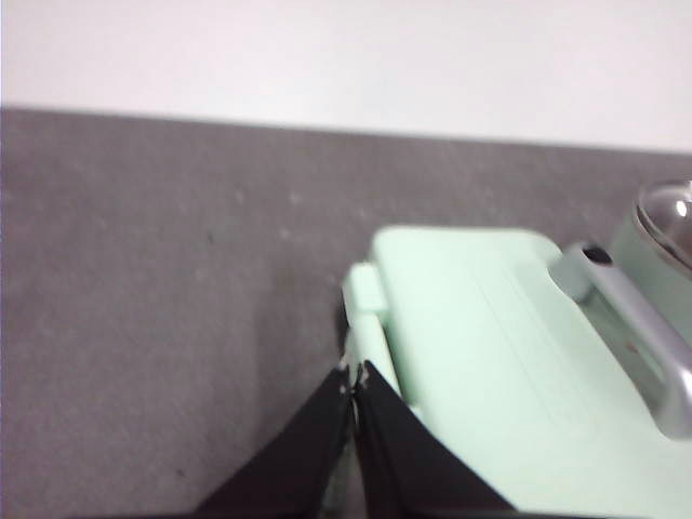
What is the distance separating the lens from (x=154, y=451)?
318mm

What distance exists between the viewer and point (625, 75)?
2.510ft

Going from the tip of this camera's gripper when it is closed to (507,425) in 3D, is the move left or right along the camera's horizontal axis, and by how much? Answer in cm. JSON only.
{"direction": "right", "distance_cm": 8.2}

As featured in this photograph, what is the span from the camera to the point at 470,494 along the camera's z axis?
6.9cm

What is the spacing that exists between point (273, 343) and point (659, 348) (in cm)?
27.0

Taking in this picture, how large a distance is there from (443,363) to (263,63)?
1.728ft

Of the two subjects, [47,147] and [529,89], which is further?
[529,89]

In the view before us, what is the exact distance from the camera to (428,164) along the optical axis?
698 mm

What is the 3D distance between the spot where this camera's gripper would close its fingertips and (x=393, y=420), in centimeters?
3.5

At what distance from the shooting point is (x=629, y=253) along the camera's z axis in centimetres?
36.8

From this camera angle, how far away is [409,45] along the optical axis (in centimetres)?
68.2

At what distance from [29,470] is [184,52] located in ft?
1.73

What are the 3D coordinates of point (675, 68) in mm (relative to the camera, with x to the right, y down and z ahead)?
(503, -300, 771)

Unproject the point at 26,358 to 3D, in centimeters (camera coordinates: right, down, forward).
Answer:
(-23.7, 7.1, 35.7)

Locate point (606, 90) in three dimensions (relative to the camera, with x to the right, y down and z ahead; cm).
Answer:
(39.6, -26.7, 77.7)

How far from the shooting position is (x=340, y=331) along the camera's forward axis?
0.42 metres

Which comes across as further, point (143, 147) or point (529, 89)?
point (529, 89)

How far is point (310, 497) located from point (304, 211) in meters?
0.50

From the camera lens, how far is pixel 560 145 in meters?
0.82

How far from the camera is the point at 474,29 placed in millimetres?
681

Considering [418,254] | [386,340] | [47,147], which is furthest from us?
[47,147]

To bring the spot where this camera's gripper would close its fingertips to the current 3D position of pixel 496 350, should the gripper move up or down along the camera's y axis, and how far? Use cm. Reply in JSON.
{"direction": "down", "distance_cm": 2.7}

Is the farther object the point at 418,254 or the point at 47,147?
the point at 47,147

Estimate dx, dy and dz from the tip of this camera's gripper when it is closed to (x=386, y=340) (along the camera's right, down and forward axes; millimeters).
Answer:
(21, 25, 210)

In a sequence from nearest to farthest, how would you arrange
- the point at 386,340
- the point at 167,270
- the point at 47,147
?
1. the point at 386,340
2. the point at 167,270
3. the point at 47,147

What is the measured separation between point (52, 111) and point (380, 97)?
447mm

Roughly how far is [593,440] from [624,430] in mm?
22
